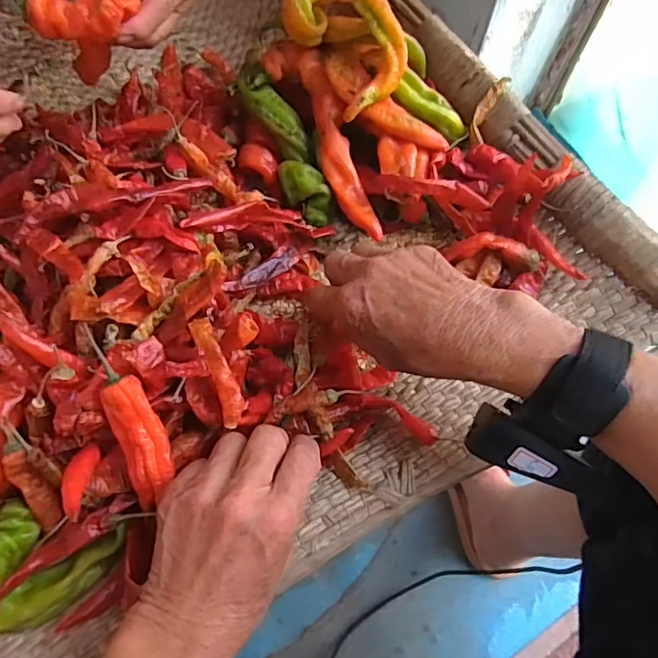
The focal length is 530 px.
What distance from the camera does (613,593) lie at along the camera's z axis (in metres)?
0.340

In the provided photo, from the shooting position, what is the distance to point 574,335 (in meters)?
0.276

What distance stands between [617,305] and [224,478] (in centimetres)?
32.1

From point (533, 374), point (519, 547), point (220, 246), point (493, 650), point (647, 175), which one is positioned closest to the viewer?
point (533, 374)

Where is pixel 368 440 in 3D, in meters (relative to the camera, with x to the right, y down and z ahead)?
(0.028, 0.077, 0.365)

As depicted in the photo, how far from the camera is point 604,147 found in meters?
0.962

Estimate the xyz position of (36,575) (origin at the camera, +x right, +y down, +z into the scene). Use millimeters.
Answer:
(-174, 146, 313)

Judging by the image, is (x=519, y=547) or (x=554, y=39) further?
(x=554, y=39)

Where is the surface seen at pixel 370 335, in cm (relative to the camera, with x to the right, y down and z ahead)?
(2.4, 0.4, 31.1)

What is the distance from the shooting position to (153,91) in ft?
1.611

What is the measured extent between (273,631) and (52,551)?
440mm

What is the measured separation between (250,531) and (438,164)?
30.2 centimetres

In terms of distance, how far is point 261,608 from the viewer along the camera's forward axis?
0.893ft

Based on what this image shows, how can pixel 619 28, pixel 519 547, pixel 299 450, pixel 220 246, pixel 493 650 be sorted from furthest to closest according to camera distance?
1. pixel 619 28
2. pixel 493 650
3. pixel 519 547
4. pixel 220 246
5. pixel 299 450

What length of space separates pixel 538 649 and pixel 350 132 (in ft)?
2.161

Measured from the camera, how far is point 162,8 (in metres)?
0.349

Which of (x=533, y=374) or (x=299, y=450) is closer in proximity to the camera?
(x=533, y=374)

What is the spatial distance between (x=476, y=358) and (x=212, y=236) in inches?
8.28

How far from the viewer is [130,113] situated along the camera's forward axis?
475 mm

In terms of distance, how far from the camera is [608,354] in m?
0.258

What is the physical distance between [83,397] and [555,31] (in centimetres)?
91.9

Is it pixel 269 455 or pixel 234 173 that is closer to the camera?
pixel 269 455

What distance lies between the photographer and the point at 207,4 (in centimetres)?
56.4
